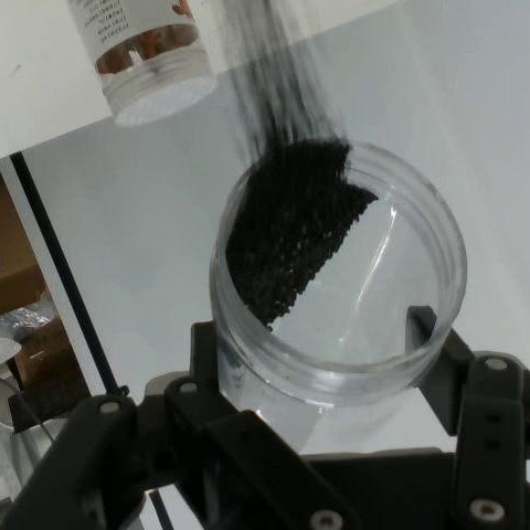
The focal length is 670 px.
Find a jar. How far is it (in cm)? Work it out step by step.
Position in the image: (145, 46)
Edge pixels: (95, 66), (197, 29)
Size in pixels = sqrt((197 - 95)^2 + (66 - 29)^2) = 109 px
Real size ≈ 5.9 cm
Distance from the camera = focal length * real size / size in pixels = 670 * 5.9 / 109 = 36.3 cm
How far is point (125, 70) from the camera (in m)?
0.356
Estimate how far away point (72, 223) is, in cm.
114.5
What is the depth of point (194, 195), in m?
1.108
